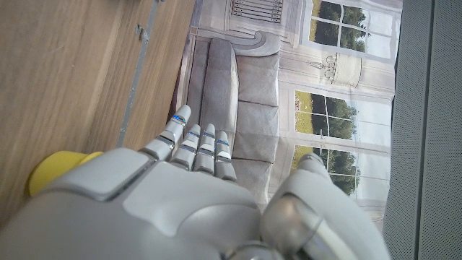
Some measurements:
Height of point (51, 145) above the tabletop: 0.00 metres
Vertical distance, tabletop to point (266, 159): 0.34 metres
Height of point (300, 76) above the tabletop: 0.42 metres
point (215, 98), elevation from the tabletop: 0.13 metres
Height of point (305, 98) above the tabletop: 0.45 metres
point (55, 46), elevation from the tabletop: 0.00 metres
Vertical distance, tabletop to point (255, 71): 0.25 metres
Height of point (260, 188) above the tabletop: 0.35 metres
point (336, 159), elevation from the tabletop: 0.58 metres
